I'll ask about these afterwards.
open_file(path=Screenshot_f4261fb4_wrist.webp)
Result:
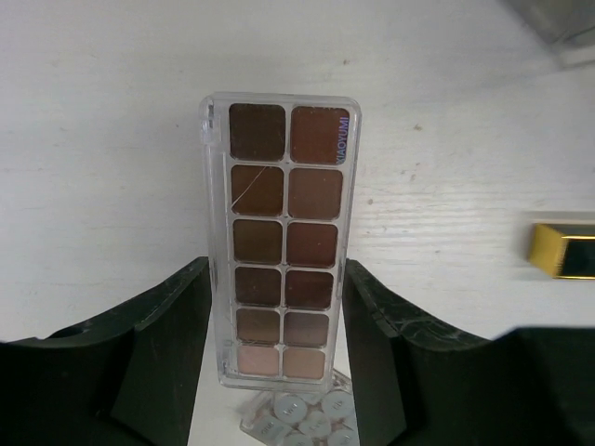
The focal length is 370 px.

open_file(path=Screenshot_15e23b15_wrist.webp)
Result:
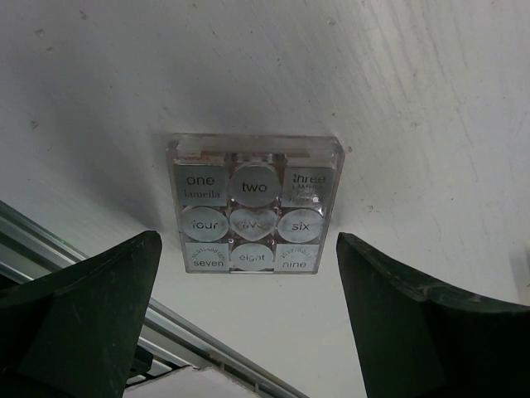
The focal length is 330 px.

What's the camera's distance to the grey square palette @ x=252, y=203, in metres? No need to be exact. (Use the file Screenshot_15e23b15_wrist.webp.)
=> About 0.13 m from the camera.
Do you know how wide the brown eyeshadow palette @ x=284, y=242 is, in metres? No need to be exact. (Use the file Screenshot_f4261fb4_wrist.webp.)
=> It measures about 0.05 m.
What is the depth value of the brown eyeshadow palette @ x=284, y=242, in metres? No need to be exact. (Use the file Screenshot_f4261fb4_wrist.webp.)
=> Around 0.13 m.
